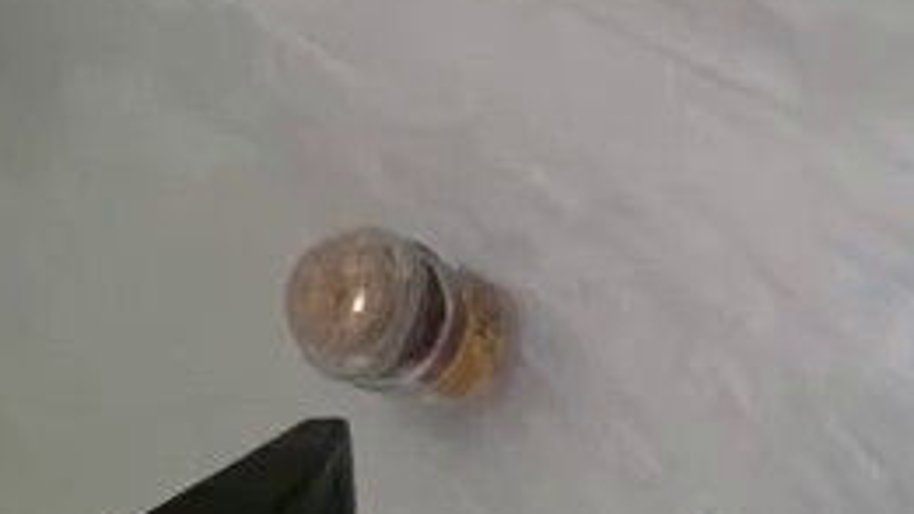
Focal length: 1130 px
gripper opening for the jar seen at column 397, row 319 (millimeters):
38
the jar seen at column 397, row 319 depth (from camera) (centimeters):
27.3
